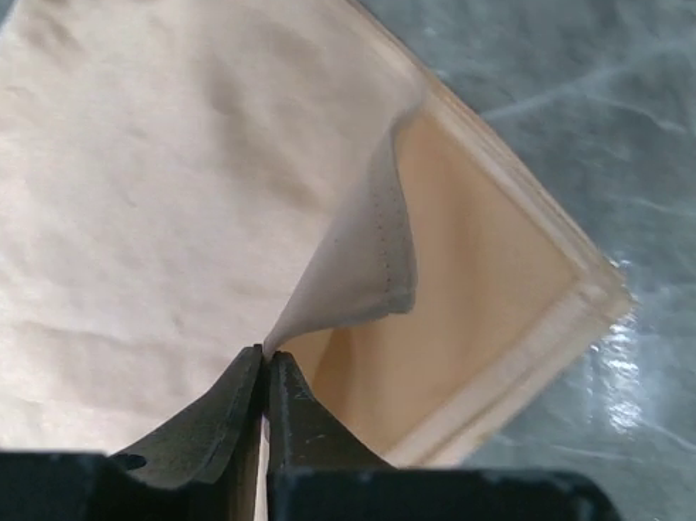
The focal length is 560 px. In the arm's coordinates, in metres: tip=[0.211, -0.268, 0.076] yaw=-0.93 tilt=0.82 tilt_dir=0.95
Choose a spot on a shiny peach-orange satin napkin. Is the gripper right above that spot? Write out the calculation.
Shiny peach-orange satin napkin: pixel (193, 162)
Going straight down, the gripper lands at: (327, 329)
Gap right in the picture ≈ -0.054 m
Gap up in the picture ≈ 0.063 m
Picture right, in the arm's axes = (cos(yaw), sin(yaw)) = (cos(-0.93), sin(-0.93)) = (0.598, -0.802)
Picture up, in the arm's axes = (-sin(yaw), cos(yaw)) = (0.802, 0.598)
Move = gap right × picture right + gap up × picture up = -0.054 × (0.598, -0.802) + 0.063 × (0.802, 0.598) = (0.018, 0.081) m
Goal = tip + move = (0.211, -0.268) + (0.018, 0.081) = (0.229, -0.187) m
Distance to move = √(0.018² + 0.081²) = 0.083 m
Lined up (within 0.02 m)? 0.083 ≥ 0.02, so no
